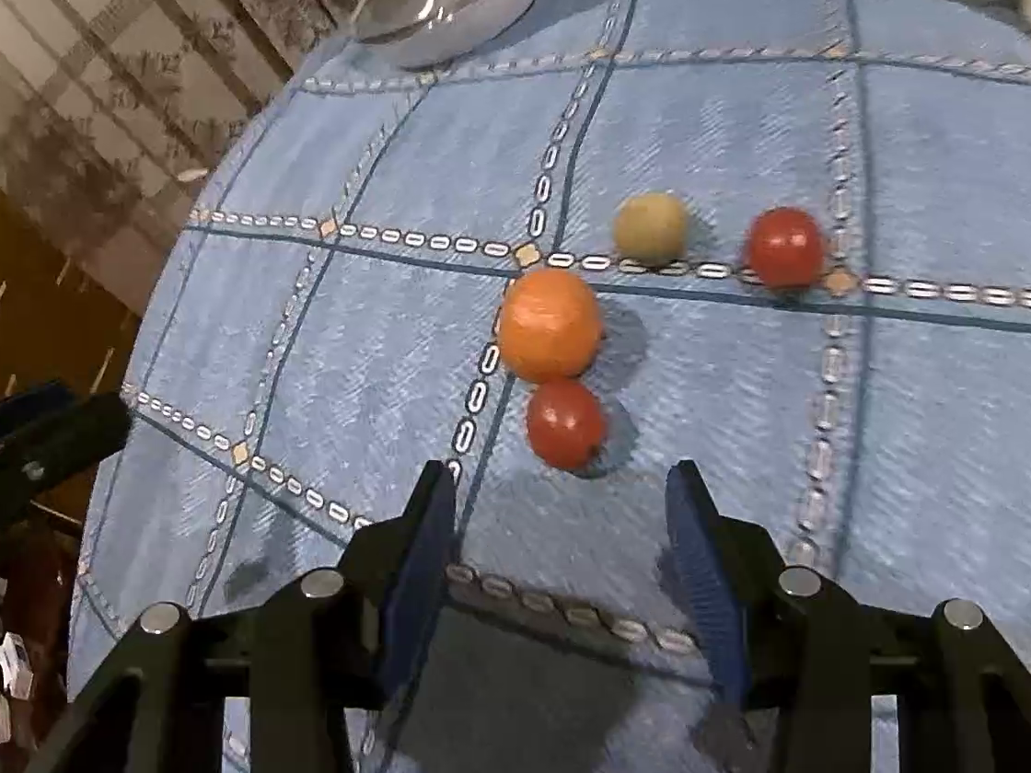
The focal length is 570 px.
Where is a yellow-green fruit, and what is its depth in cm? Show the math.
Location: (652, 228)
Edge pixels: (645, 267), (656, 192)
Apparent size = √((656 − 645)² + (267 − 192)²) = 76 px
Real size ≈ 2.9 cm
Distance from the camera = focal length × real size ÷ apparent size = 570 × 2.9 ÷ 76 = 21.8 cm
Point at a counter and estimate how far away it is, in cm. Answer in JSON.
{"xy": [746, 118], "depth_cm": 22.6}
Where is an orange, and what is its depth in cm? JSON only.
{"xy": [550, 322], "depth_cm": 18.4}
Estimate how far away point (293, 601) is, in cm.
6.9
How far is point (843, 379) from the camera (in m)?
0.170
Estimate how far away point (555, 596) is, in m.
0.174
